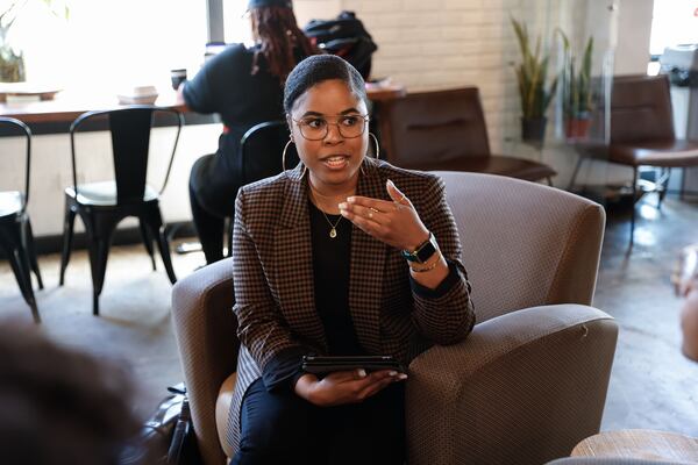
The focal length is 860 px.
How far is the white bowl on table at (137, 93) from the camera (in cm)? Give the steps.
Edges: (117, 95), (158, 94)
Physical size ≈ 17.2 cm
Size in the image = √((158 − 117)² + (95 − 94)²) = 41 px
Depth = focal length × physical size ÷ size in the image = 860 × 17.2 ÷ 41 = 360.8 cm
